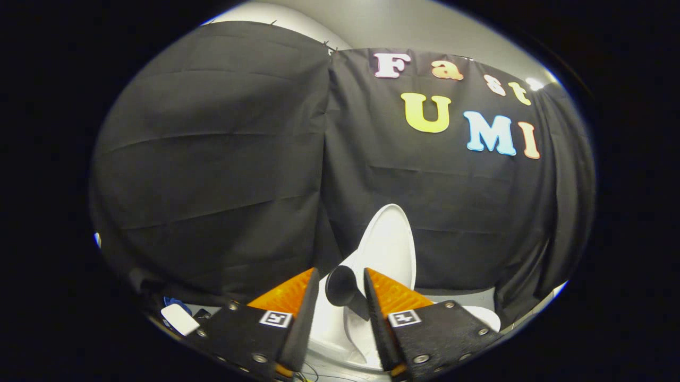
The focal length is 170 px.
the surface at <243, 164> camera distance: 65 cm.
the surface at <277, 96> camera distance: 69 cm.
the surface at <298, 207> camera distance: 93 cm.
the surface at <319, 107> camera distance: 92 cm.
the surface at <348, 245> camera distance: 120 cm.
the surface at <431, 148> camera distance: 93 cm.
